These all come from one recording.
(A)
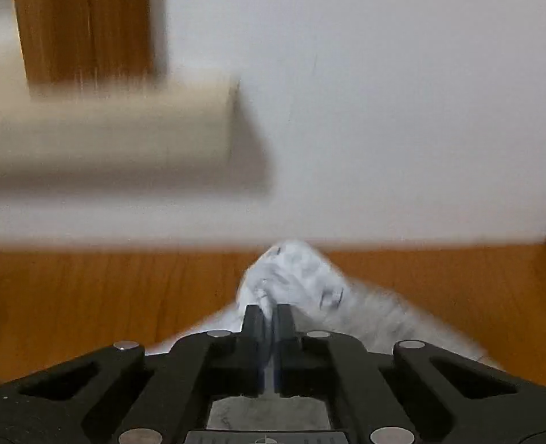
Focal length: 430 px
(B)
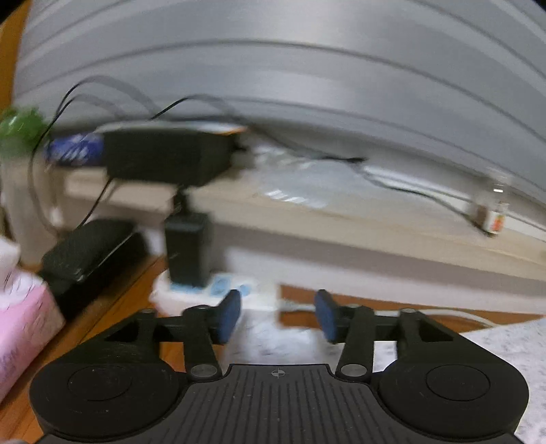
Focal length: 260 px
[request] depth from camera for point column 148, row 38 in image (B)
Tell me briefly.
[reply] Point column 148, row 38 in image (B) sits about 25.7 centimetres away.
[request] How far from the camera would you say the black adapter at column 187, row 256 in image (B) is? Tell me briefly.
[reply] The camera is 21.2 centimetres from the black adapter at column 187, row 256 in image (B).
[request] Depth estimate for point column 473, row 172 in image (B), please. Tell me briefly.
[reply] Roughly 27.0 centimetres.
